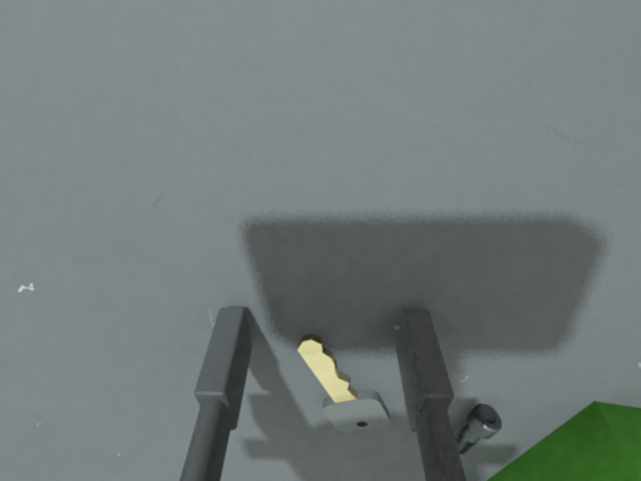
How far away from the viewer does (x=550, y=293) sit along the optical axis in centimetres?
8.7

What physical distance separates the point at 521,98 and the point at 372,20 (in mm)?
29

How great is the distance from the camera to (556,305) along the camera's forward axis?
8.9 centimetres

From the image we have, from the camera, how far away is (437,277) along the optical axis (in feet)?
0.278

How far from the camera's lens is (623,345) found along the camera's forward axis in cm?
9.8

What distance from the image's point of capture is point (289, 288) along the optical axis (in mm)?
89

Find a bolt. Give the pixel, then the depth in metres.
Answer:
(478, 427), 0.114 metres

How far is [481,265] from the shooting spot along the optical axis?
0.082 metres

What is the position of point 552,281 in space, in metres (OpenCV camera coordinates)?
(0.056, 0.010, 0.084)

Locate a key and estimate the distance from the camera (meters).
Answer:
(343, 398), 0.115 meters

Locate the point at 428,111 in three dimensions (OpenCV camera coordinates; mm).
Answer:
(19, -23, 61)

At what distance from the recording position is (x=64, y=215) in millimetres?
77

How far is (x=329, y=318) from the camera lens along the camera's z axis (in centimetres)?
9.5
